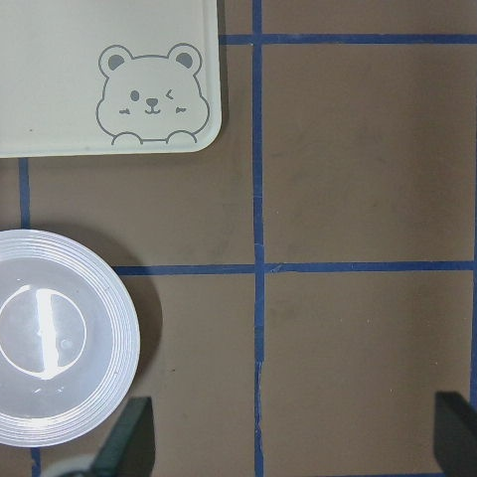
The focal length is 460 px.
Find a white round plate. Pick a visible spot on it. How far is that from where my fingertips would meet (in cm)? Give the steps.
Where the fingertips would meet: at (290, 404), depth ≈ 16.0 cm
White round plate: at (39, 332), depth ≈ 48.8 cm
Forward = object depth − fingertip depth = 48.8 − 16.0 = 32.8 cm
Right of the fingertips ≈ -24.1 cm
Down from the fingertips ≈ 4.2 cm
Distance = √(forward² + right² + down²) = √(32.8² + (-24.1)² + 4.2²) = 40.9 cm
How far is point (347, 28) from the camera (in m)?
0.48
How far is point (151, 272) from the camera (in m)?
0.49
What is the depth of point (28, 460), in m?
0.51
